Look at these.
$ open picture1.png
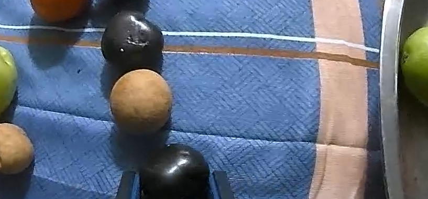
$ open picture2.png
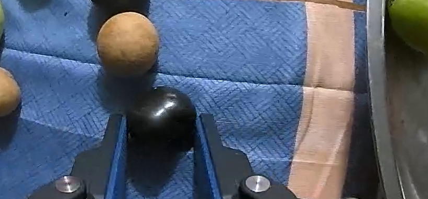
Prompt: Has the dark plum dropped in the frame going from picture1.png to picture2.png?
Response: no

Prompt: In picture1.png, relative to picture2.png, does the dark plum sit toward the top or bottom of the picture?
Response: bottom

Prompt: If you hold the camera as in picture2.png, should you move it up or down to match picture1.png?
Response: up

